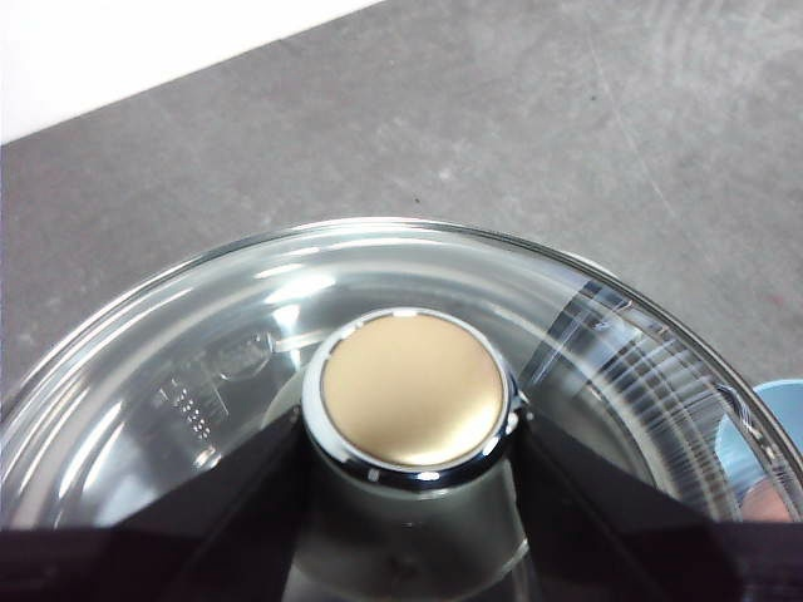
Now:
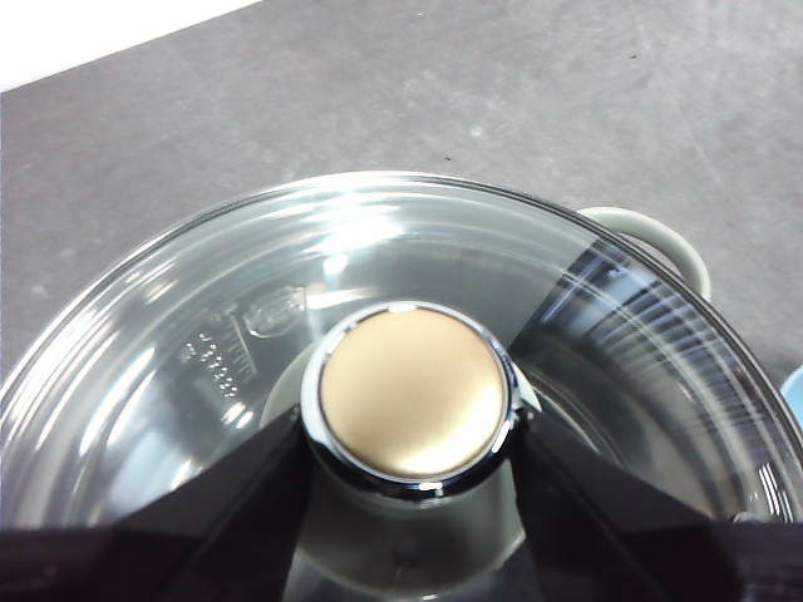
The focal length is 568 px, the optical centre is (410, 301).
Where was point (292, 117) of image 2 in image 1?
[270, 164]
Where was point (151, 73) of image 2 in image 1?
[135, 126]
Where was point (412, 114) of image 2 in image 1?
[383, 159]
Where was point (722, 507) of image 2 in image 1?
hidden
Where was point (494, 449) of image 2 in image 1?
moved
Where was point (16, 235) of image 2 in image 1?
[5, 285]
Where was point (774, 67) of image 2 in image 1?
[728, 103]
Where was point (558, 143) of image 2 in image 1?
[522, 183]
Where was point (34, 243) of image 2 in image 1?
[22, 293]
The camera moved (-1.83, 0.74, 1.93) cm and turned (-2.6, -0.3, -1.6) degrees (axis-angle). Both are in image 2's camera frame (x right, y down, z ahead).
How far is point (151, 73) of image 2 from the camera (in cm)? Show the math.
Same point in image 1: (135, 126)
Lens distortion: small
With the camera's turn undone = (135, 126) rotated by (2.6, 0.3, 1.6) degrees = (140, 90)
Disparity in y = 90 - 73 = 17 px
Pixels from centre = 90 - 301 = -211 px
Depth = (focal length × move down - pixels from centre × move ahead) / disparity = (568 × 0.74 - (-211) × 1.93) / 17 = (420.32 - (-407.23)) / 17 = 827.55 / 17 = 48.7 cm
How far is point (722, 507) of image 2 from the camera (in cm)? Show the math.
Same point in image 1: hidden, so can't triangulate
Depth by eye ≈ 18.2 cm
